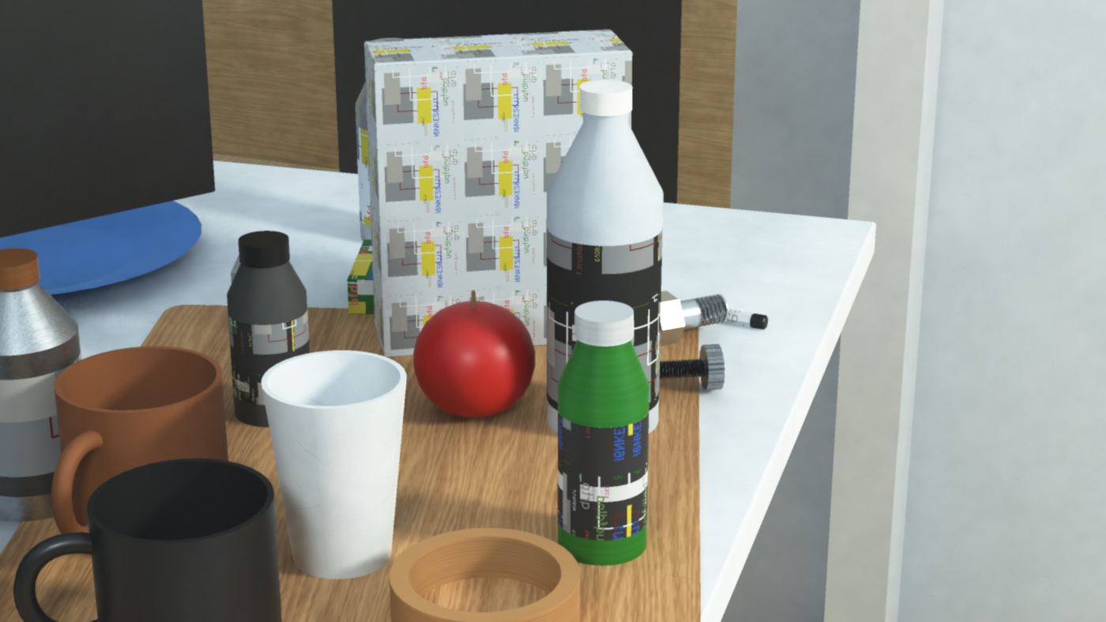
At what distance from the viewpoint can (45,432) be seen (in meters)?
1.057

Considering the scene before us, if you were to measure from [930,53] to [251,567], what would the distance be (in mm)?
1342

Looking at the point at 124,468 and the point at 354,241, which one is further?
the point at 354,241

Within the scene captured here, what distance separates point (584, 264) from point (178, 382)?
0.238 m

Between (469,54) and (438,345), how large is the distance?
19.5 centimetres

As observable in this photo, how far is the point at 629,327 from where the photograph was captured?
99.2 centimetres

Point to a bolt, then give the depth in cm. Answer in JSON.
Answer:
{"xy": [689, 314], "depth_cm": 130.2}

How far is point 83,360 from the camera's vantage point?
1.060 metres

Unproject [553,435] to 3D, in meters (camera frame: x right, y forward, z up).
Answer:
(0.000, 1.173, -0.075)

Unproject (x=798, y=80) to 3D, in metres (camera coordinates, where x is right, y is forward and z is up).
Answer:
(0.281, 2.242, 0.265)

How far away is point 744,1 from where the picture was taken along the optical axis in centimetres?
222.7

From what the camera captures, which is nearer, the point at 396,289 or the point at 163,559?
the point at 163,559

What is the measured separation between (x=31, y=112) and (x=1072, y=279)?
1.388 meters

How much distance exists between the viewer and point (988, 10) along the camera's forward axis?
2.153 meters

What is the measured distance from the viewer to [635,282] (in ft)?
3.706

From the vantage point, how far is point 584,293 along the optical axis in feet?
3.704

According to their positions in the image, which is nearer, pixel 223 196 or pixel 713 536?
pixel 713 536

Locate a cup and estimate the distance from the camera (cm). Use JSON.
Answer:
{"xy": [337, 457], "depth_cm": 97.8}

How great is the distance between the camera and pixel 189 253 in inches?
57.98
